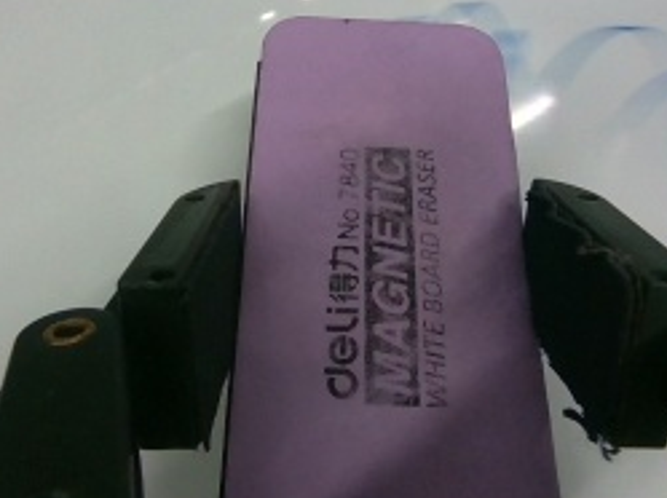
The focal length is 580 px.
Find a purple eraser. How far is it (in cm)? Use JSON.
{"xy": [389, 424], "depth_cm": 7.9}
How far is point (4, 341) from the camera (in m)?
0.133
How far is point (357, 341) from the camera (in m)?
0.083
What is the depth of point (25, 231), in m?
0.144
